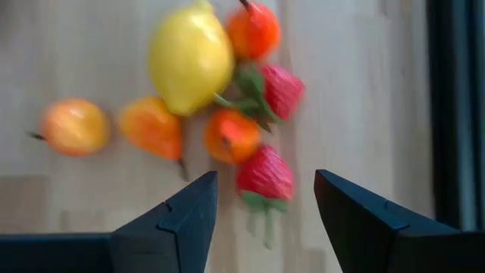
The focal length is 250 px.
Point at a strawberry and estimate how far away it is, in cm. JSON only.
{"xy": [265, 186], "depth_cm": 12.0}
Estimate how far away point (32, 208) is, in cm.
14.5
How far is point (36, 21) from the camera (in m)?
0.148
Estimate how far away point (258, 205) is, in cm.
12.8
